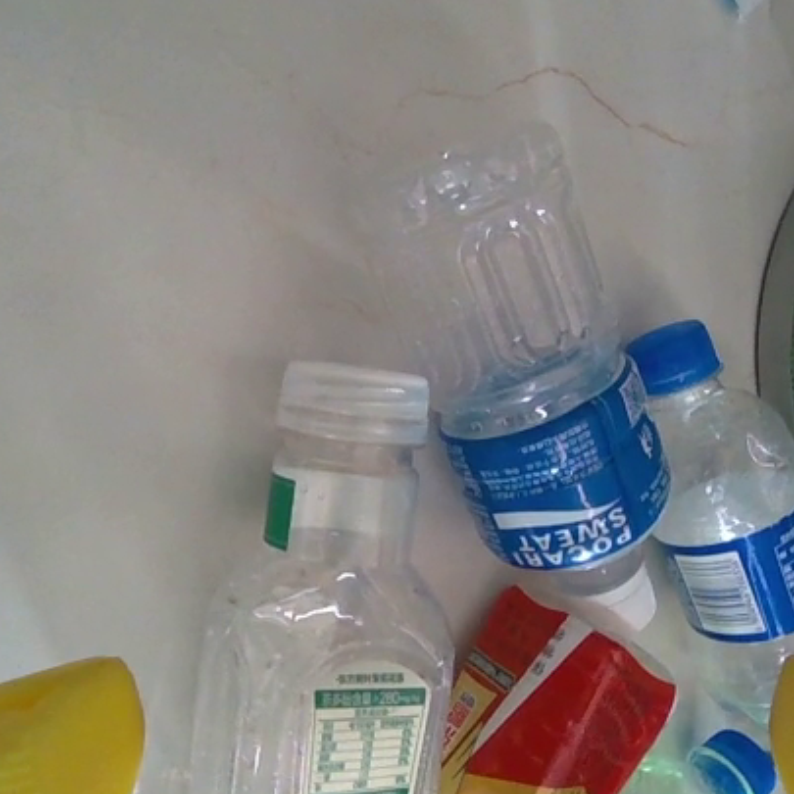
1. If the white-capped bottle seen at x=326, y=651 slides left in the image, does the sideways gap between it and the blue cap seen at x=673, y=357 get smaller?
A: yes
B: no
B
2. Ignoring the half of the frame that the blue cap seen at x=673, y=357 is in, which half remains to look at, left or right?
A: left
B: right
A
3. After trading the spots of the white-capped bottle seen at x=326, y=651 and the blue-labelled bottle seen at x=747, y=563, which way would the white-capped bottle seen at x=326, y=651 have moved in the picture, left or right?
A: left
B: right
B
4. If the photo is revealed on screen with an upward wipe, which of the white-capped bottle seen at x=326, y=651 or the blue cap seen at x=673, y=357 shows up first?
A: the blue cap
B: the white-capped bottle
B
